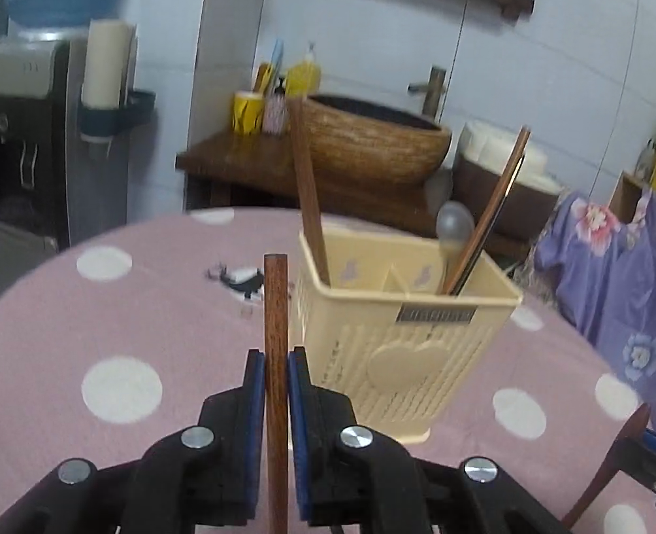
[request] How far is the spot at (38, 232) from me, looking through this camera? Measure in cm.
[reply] 70.8cm.
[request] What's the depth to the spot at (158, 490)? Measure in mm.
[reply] 59mm.
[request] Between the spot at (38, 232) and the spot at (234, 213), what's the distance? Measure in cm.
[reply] 49.4cm.
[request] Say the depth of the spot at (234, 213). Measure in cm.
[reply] 60.7cm.
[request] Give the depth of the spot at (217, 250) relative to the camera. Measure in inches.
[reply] 19.9in.
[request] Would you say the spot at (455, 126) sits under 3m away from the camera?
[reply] Yes.
